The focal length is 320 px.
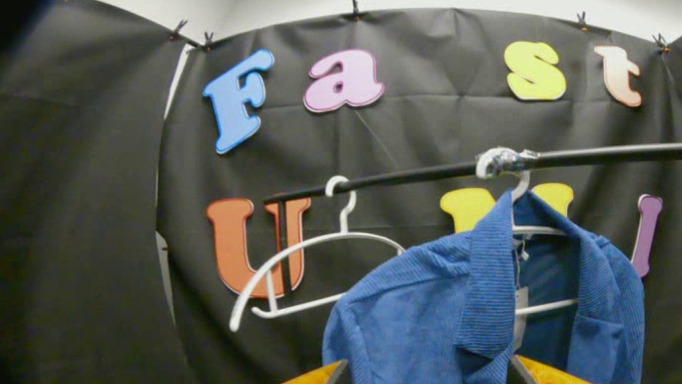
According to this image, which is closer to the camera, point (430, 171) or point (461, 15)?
point (430, 171)

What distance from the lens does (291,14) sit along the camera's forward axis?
3.044 ft

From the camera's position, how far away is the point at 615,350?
0.180 m

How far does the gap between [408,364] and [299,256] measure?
53.0 centimetres

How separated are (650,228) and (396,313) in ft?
2.473

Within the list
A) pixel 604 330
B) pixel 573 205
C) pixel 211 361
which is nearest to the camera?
pixel 604 330

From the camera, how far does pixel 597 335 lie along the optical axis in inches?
7.47

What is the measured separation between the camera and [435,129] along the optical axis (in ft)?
2.334

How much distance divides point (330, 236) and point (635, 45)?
1138mm

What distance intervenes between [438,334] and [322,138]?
0.634 meters

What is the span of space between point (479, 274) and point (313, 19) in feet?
3.298

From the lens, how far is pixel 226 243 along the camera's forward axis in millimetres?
778

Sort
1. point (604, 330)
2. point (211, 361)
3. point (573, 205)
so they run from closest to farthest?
point (604, 330) < point (573, 205) < point (211, 361)

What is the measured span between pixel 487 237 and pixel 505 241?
1.6cm

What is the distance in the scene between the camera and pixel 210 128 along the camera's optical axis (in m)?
0.844

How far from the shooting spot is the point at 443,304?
241 mm

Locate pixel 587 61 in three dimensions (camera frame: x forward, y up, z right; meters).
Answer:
(0.629, 0.478, 0.665)

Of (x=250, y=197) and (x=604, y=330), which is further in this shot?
(x=250, y=197)

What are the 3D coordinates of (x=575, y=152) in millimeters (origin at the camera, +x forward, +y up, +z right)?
(210, 46, 195)

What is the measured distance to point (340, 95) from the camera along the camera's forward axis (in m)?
0.788

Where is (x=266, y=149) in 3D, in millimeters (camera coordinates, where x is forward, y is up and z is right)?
(804, 128, -201)

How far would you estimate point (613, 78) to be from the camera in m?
0.589

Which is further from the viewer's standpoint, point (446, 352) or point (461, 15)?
point (461, 15)
